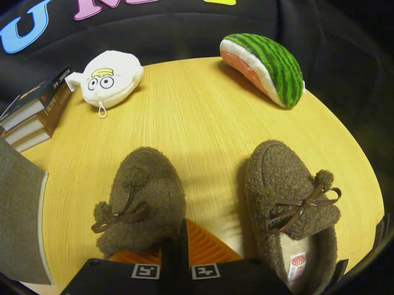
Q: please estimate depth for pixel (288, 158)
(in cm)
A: Depth: 15.4 centimeters.
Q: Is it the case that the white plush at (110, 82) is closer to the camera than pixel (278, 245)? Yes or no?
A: no
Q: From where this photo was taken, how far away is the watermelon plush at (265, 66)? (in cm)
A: Around 27.8 centimeters.
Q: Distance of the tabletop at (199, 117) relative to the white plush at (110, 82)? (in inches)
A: That's roughly 8.2 inches.
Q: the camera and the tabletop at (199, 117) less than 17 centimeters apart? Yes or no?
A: no
